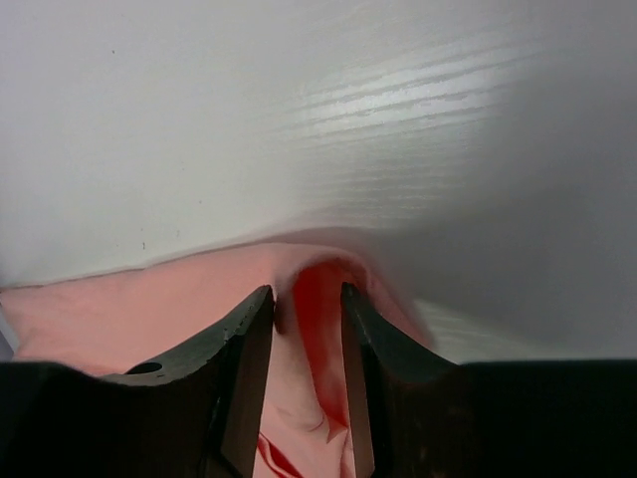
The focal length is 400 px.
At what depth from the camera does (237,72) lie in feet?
0.476

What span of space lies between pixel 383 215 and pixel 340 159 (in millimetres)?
24

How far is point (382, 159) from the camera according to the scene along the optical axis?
12.7cm

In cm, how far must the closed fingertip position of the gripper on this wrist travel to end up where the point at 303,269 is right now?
1.3

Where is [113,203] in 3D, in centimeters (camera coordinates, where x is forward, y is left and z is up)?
(24.5, 12.9, 2.4)

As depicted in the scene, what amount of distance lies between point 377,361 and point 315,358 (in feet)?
0.318

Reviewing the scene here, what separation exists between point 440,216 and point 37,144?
28.7cm

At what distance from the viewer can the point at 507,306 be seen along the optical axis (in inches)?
4.88

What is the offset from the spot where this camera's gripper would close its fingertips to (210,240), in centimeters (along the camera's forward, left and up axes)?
(5.3, 5.1, 2.0)

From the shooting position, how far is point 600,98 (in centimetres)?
8.8

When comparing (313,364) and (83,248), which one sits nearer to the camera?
(313,364)

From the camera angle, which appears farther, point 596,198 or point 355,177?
point 355,177

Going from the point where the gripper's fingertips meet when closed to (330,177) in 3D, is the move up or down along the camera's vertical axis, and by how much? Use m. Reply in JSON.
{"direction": "up", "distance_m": 0.042}

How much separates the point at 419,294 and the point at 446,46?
0.263ft

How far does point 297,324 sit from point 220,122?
8.9 centimetres

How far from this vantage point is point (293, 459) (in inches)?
8.59

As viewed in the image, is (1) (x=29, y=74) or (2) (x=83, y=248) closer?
(1) (x=29, y=74)

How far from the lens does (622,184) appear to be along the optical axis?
93 mm

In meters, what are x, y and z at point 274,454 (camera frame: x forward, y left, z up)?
(0.233, 0.028, -0.127)

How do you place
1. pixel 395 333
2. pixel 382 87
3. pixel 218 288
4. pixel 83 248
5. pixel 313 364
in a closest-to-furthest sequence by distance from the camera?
pixel 395 333
pixel 382 87
pixel 313 364
pixel 218 288
pixel 83 248

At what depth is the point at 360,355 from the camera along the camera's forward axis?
84 millimetres

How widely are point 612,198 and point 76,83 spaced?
0.246 m

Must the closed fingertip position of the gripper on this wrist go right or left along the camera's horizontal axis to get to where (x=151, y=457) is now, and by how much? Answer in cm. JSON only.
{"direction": "left", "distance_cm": 1.7}

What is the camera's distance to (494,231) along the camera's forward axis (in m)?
0.115

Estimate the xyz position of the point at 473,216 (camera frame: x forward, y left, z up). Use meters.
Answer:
(0.117, -0.046, 0.008)

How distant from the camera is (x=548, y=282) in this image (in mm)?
113

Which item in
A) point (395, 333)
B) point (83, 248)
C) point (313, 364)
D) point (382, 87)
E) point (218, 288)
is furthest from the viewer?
point (83, 248)
